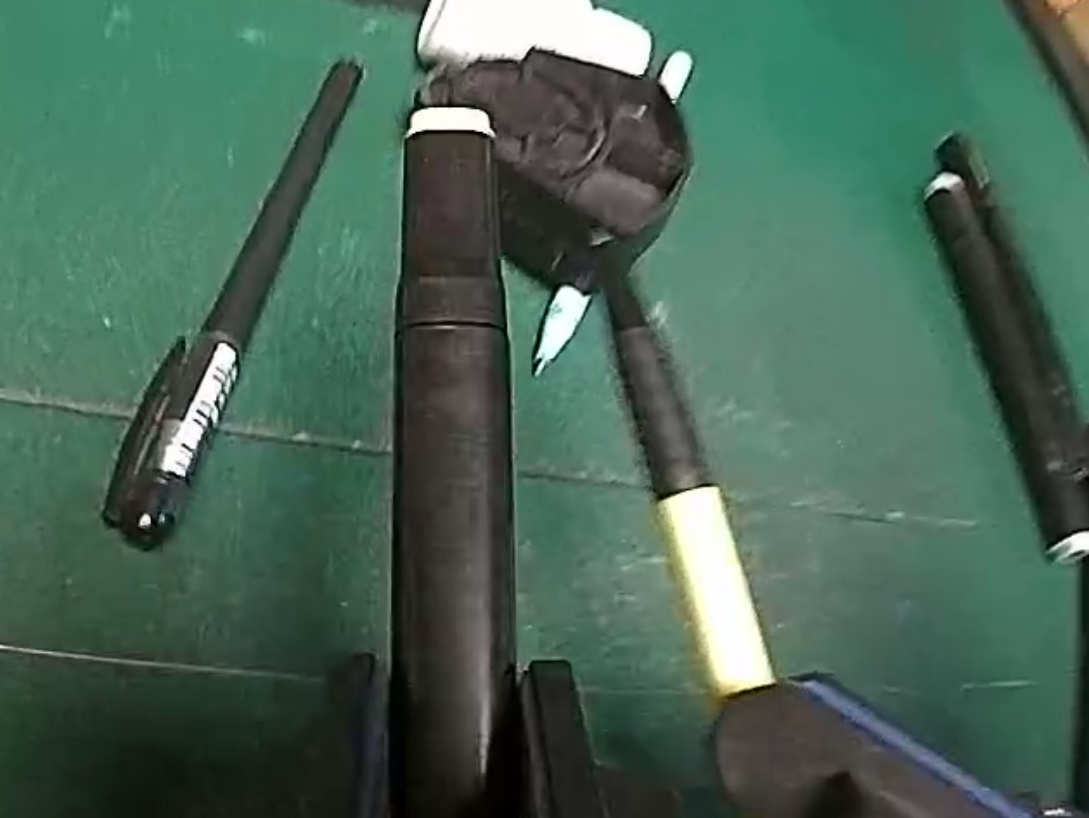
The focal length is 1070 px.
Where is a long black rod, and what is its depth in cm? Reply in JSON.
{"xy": [457, 623], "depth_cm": 11.6}
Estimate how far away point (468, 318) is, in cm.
13.9
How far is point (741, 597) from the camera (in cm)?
15.7
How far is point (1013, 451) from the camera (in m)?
0.305
